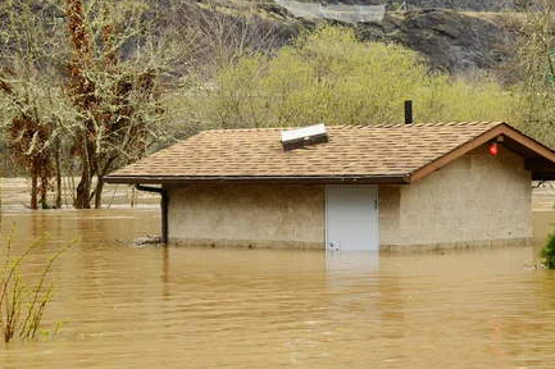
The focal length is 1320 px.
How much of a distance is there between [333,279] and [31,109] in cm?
3017

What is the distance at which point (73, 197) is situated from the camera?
54.8 metres

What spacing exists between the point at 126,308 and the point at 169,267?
724cm

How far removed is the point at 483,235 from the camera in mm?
30300

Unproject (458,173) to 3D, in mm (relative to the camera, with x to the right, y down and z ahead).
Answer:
(4086, -245, 29665)

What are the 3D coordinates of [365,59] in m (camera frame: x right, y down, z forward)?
(4.49, -6.34, 66.60)

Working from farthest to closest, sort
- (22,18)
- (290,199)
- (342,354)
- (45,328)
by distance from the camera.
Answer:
(22,18)
(290,199)
(45,328)
(342,354)

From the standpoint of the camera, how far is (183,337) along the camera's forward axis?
15.5 m

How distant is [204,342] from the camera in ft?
49.3

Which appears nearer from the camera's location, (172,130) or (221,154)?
(221,154)

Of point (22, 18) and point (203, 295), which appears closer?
point (203, 295)

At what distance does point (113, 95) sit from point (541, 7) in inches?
1098

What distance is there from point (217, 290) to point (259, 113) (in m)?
42.4

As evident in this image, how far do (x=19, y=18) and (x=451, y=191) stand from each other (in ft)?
94.2

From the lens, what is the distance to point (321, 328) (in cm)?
1623

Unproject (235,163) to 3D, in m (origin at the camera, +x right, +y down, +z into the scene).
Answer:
(-1.00, -0.50, 31.27)

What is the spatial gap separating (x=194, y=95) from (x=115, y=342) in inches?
1711

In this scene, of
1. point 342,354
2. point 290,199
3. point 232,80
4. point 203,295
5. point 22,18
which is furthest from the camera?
point 232,80

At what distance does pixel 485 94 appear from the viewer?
253 ft

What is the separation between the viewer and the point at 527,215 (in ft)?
104

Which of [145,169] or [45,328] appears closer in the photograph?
[45,328]

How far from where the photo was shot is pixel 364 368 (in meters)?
13.0

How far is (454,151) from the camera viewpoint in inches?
1111
